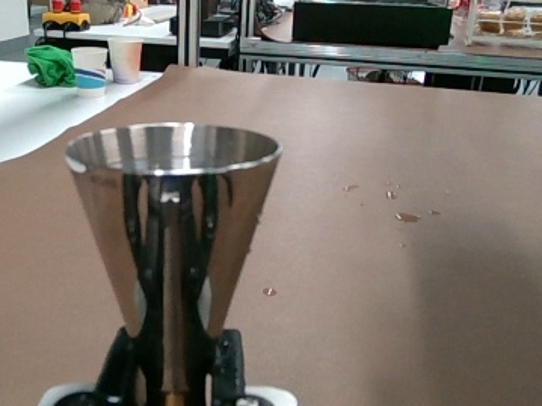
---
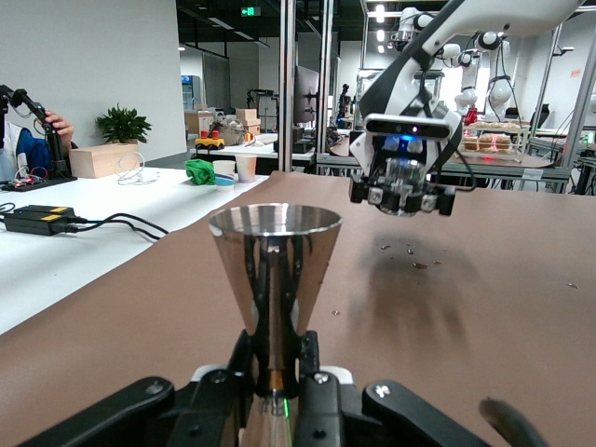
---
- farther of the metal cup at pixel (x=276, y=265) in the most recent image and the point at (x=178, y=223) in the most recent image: point at (x=178, y=223) in the most recent image
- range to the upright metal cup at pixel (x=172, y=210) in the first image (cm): 10.9
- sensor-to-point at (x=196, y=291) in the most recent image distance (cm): 48.7
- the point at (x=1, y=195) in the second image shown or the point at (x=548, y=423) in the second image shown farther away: point at (x=1, y=195) in the second image shown
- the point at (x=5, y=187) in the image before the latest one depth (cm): 60.8
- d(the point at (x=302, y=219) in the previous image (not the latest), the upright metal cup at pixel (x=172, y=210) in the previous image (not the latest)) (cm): 47.9
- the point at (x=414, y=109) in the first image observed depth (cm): 104.6
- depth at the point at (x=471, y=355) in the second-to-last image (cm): 40.4
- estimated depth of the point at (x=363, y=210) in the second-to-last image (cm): 61.7
